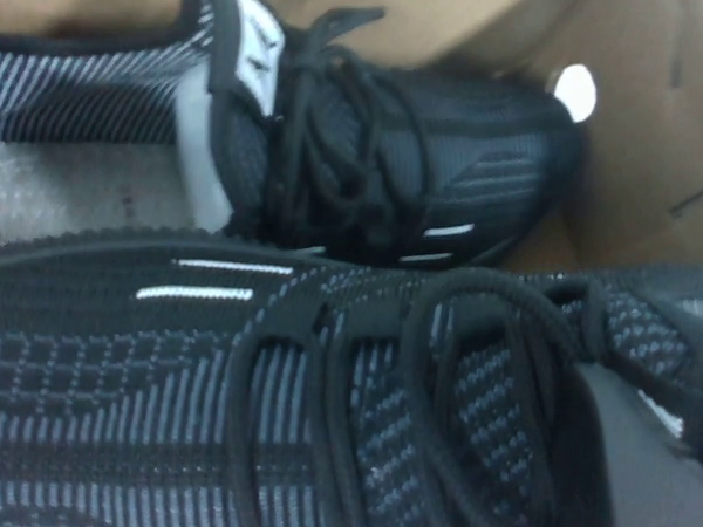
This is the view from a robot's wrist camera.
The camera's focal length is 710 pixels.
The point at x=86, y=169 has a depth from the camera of 26.7 centimeters.
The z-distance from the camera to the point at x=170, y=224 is 27.2 centimeters.
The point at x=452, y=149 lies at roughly 25.9 centimeters from the camera.
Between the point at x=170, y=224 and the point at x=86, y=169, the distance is 3.6 centimeters.
